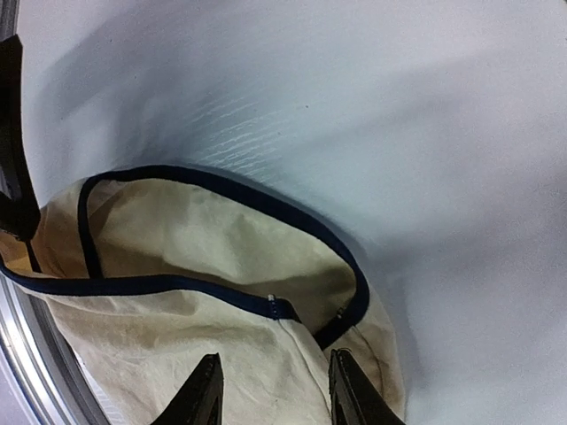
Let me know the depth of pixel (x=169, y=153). 5.4in.
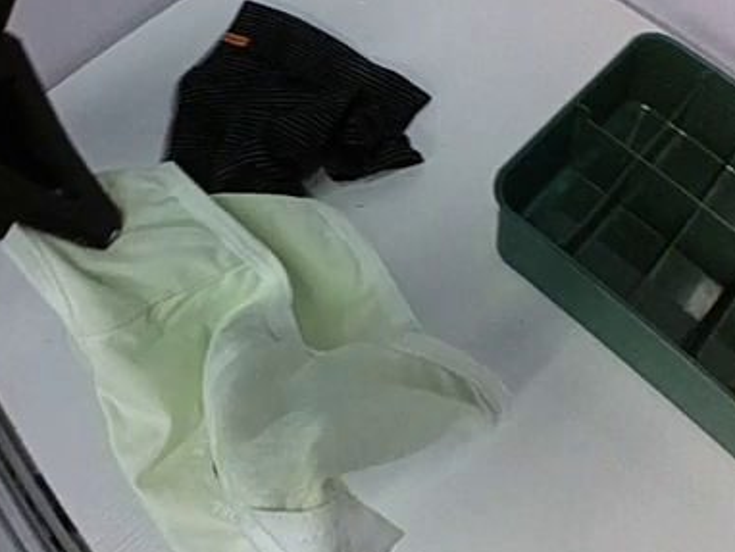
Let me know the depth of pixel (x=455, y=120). 22.4in.
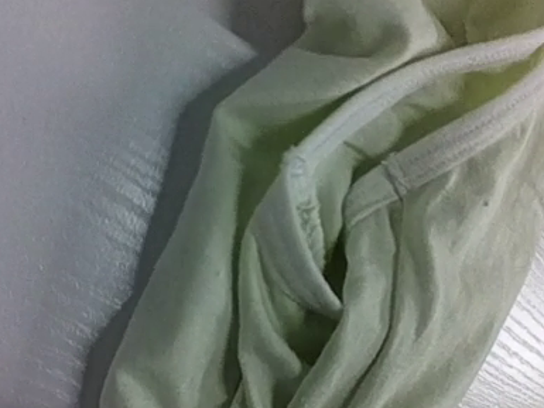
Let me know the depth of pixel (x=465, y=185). 4.4in.
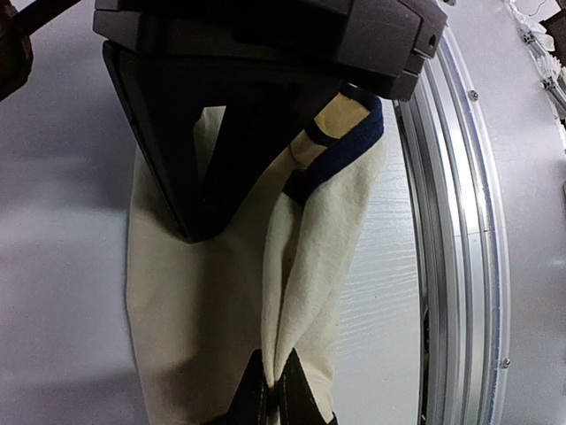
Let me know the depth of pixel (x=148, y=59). 2.1in.
